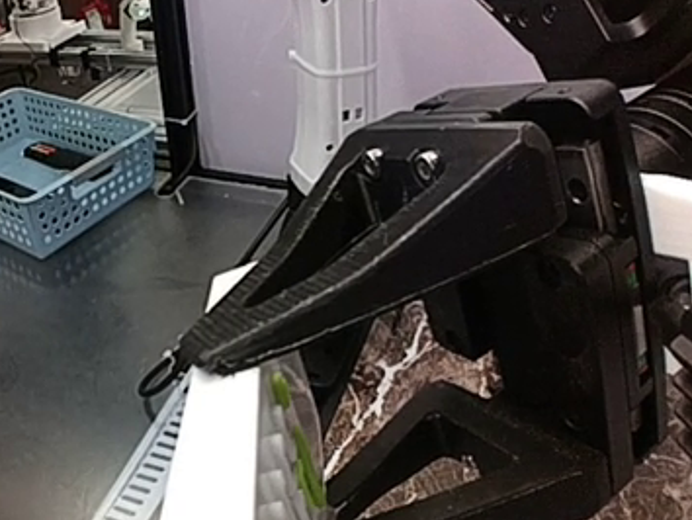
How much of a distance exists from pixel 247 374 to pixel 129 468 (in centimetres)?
39.1

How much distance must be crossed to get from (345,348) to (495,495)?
423mm

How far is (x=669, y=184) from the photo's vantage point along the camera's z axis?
14.2cm

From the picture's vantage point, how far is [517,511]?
14.9 centimetres

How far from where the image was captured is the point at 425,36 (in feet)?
2.166

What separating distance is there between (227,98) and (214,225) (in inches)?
6.13

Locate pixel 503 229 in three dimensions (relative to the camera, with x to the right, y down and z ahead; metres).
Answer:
(0.030, -0.006, 0.128)

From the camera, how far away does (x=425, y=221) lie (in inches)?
4.83

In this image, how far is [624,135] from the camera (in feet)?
0.451

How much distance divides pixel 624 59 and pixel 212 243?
1.819 feet

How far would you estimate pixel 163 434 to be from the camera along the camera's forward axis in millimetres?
492

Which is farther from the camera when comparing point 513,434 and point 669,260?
point 513,434

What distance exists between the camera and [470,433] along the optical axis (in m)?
0.175

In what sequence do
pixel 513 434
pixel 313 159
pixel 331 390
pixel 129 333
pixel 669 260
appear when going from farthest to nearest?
pixel 129 333, pixel 331 390, pixel 313 159, pixel 513 434, pixel 669 260

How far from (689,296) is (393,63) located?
58.4 centimetres

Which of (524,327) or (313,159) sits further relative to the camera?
(313,159)

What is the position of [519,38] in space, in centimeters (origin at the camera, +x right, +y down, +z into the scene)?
(6.5, -7.9, 23.1)

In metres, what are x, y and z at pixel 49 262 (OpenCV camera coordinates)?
(-0.314, 0.005, 0.664)

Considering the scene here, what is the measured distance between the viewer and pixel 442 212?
123 millimetres

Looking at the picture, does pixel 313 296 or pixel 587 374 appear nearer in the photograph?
pixel 313 296

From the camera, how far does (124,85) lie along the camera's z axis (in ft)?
3.421

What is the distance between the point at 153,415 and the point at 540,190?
1.461 feet

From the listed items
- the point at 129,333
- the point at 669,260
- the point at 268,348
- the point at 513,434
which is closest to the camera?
the point at 268,348
